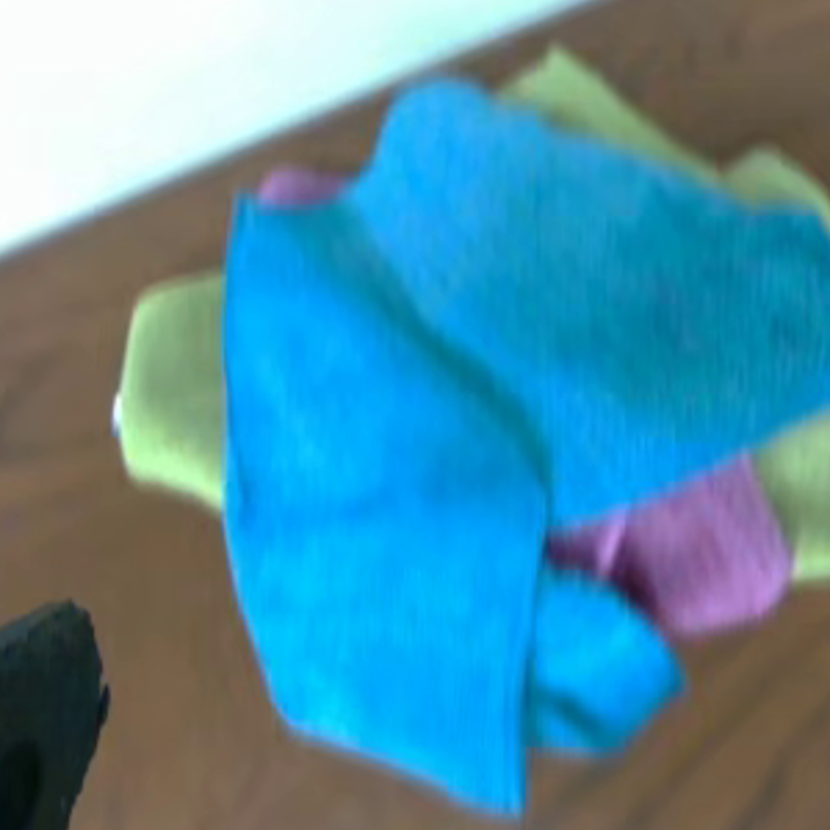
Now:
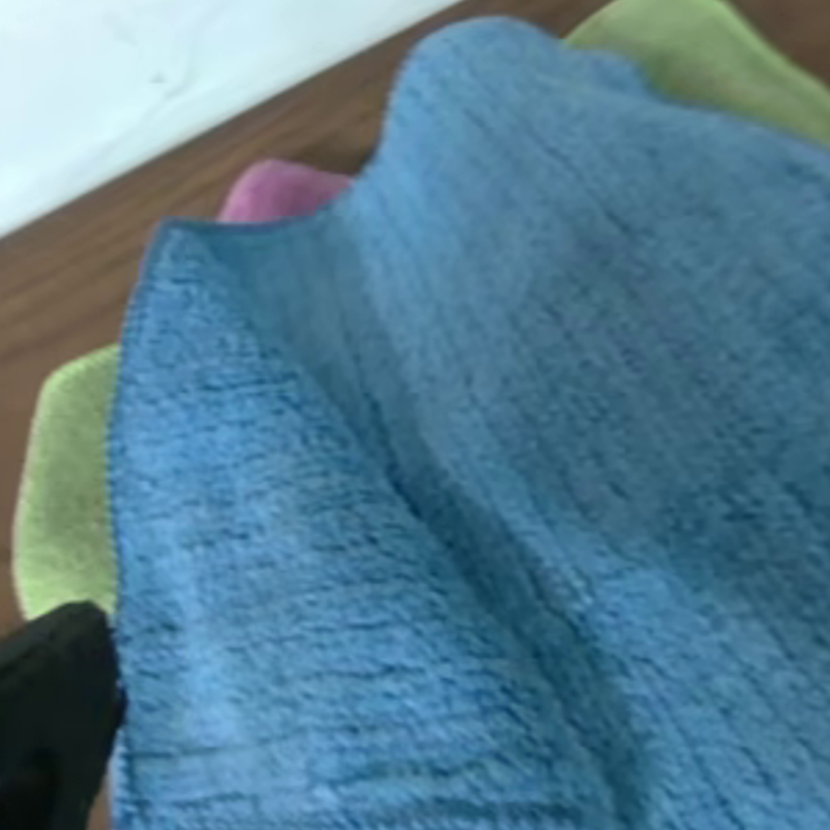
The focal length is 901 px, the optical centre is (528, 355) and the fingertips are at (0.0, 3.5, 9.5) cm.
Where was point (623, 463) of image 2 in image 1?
[535, 318]
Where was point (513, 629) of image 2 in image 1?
[478, 404]
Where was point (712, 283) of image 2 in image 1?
[585, 226]
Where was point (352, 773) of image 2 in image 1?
[393, 474]
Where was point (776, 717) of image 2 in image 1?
[620, 431]
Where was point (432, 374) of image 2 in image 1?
[422, 283]
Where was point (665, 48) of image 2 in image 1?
[558, 104]
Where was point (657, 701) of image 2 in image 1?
[558, 430]
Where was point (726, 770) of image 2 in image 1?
[595, 458]
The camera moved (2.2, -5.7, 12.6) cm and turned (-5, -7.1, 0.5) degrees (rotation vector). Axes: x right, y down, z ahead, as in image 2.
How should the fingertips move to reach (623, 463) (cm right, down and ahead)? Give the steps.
In image 1: (535, 318)
Lens distortion: small
Corrected for the turn = (535, 318) rotated by (5, 7.1, -0.5) degrees = (647, 237)
Parallax in y = 237 - 463 = -226 px
Pixels from centre = 237 - 355 = -118 px
Depth = (focal length * move down - pixels from centre * move ahead) / parallax = (901 * (-5.7) - (-118) * 12.6) / (-226) = (-5135.7 - (-1486.8)) / (-226) = -3648.9 / (-226) = 16.1 cm
Right of the camera = (x - centre x) * depth / focal length = (623 - 528) * 16.1 / 901 = 1.7 cm
Down from the camera = (y - centre y) * depth / focal length = (463 - 355) * 16.1 / 901 = 1.9 cm
Offset = (right, down, depth) - fingertips = (1.7, 1.9, 16.1) - (0.0, 3.5, 9.5) = (1.7, -1.6, 6.6) cm
Between the fingers? no
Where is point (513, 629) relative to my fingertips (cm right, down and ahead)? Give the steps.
In image 1: (478, 404)
Lens distortion: small
Corrected for the turn = (478, 404) rotated by (5, 7.1, -0.5) degrees = (590, 325)
Parallax in y = 325 - 629 = -304 px
Pixels from centre = 325 - 355 = -30 px
Depth = (focal length * move down - pixels from centre * move ahead) / parallax = (901 * (-5.7) - (-30) * 12.6) / (-304) = (-5135.7 - (-378)) / (-304) = -4757.7 / (-304) = 15.7 cm
Right of the camera = (x - centre x) * depth / focal length = (513 - 528) * 15.7 / 901 = -0.3 cm
Down from the camera = (y - centre y) * depth / focal length = (629 - 355) * 15.7 / 901 = 4.8 cm
Offset = (right, down, depth) - fingertips = (-0.3, 4.8, 15.7) - (0.0, 3.5, 9.5) = (-0.3, 1.3, 6.2) cm
Between the fingers? no
